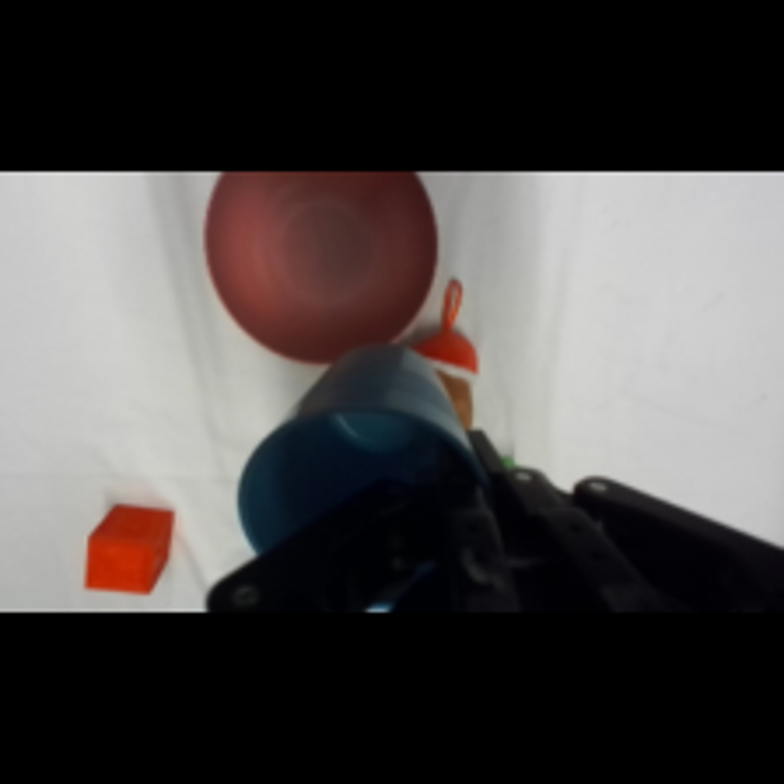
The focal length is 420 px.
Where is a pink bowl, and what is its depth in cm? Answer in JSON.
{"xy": [323, 264], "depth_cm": 37.6}
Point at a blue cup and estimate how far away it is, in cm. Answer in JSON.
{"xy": [358, 456], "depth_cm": 19.5}
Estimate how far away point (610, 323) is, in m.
0.437
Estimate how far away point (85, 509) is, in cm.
41.3
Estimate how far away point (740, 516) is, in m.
0.535
